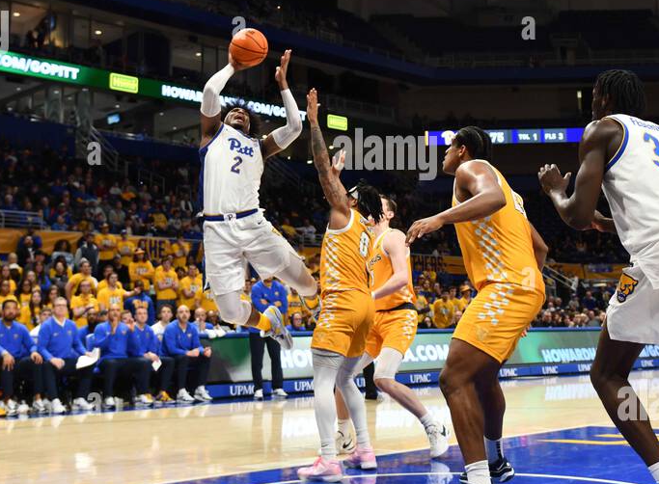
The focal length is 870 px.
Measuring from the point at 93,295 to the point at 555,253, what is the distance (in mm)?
22057

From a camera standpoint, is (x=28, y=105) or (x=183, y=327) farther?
(x=28, y=105)

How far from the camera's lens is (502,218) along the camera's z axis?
15.3ft

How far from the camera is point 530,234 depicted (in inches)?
188

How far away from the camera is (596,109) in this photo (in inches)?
152

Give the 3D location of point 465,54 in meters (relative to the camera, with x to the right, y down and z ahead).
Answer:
(5.63, -7.76, 35.47)

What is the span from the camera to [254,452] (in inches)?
262

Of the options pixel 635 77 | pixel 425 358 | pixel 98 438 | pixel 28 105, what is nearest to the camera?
pixel 635 77

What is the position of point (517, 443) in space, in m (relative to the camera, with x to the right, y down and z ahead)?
(1.45, 1.55, 6.72)

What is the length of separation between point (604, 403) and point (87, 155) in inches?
936

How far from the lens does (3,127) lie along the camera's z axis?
81.4 feet

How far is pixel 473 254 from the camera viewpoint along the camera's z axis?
15.4ft

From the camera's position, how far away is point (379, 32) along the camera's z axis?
34.7 m

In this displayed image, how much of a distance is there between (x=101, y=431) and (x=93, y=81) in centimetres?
1853

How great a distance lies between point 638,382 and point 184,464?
10111 mm

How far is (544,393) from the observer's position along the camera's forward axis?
1261 centimetres

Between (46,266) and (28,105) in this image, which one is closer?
(46,266)

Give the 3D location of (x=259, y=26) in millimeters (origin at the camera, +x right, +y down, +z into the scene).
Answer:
(-2313, -7121, 28691)

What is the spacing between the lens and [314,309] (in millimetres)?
16091

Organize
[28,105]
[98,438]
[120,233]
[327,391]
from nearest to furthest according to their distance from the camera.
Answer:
[327,391] → [98,438] → [120,233] → [28,105]

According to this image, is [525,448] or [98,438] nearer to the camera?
[525,448]

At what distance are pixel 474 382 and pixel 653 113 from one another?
3577cm

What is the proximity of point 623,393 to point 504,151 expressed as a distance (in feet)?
114
